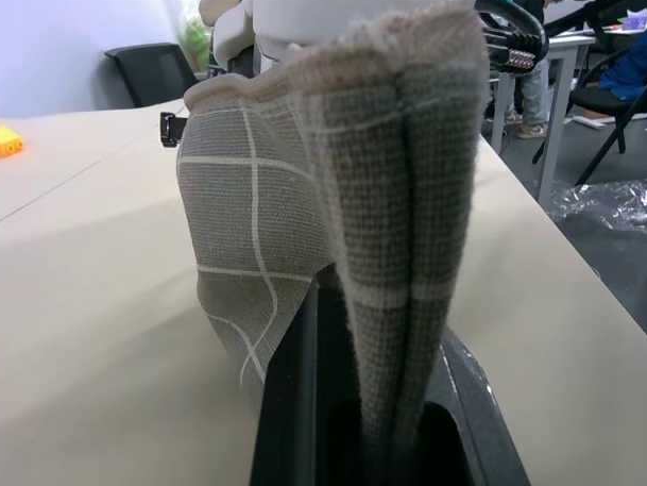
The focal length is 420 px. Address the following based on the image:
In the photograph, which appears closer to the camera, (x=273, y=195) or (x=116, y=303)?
(x=273, y=195)

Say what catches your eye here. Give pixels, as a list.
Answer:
- plaid fabric (308, 205)

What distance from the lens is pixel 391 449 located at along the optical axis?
6.1cm

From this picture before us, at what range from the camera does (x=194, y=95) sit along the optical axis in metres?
0.11

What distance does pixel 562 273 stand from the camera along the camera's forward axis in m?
0.21

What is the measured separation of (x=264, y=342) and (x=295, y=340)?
59 mm

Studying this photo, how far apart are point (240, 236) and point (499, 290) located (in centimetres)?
14.0

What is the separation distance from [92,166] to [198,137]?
40.7 cm

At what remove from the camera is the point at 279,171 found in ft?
0.34

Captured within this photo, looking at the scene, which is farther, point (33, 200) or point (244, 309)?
point (33, 200)

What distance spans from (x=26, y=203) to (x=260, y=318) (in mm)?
346

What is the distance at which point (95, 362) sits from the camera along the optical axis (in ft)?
0.58

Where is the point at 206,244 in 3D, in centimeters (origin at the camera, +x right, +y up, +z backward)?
(-3.3, 0.0, -11.9)

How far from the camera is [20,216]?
0.34 meters

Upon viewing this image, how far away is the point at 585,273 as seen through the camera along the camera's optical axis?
0.678 ft

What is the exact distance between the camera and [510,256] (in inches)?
8.88

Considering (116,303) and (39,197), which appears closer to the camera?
(116,303)

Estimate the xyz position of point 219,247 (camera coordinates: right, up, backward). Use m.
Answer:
(-0.029, -0.001, -0.117)
